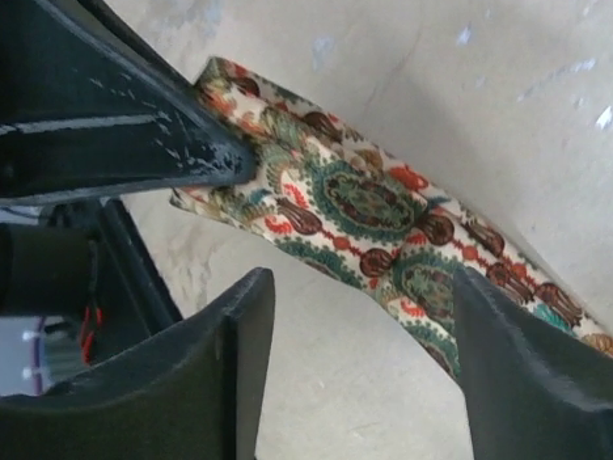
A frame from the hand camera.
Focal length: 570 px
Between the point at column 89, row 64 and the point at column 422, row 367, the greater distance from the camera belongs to the point at column 422, row 367.
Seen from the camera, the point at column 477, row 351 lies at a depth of 108 mm.
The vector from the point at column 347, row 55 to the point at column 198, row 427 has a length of 229 mm.
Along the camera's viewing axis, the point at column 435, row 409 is 225 mm out.
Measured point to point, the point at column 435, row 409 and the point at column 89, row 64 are 175 mm apart.
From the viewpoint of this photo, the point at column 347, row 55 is 277 mm away.
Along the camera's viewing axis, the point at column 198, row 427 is 81 mm out.
